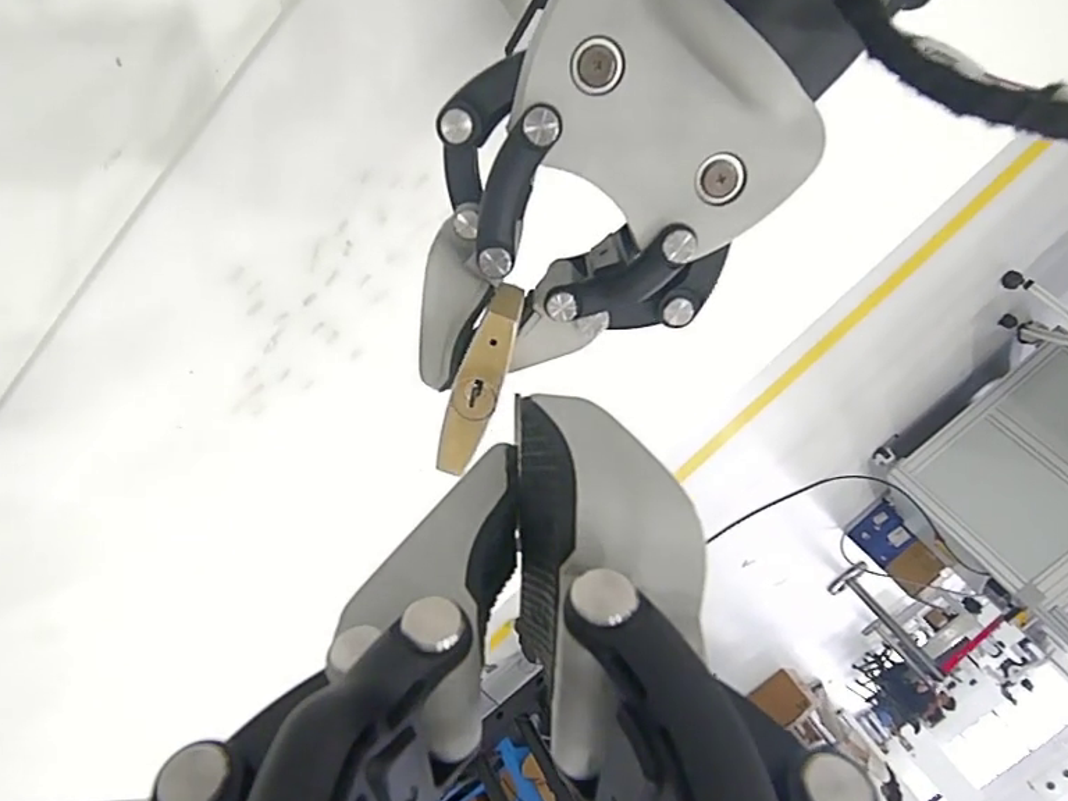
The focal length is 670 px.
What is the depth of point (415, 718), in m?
0.08
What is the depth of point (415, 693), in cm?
7.9
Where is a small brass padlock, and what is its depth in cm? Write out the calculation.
Pixel: (473, 383)
Endpoints: (448, 472), (510, 285)
Size in pixels = sqrt((510 - 448)^2 + (472 - 285)^2) = 197 px
Actual size ≈ 5.3 cm
Depth = focal length * actual size / size in pixels = 670 * 5.3 / 197 = 18.0 cm
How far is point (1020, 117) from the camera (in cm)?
10.5
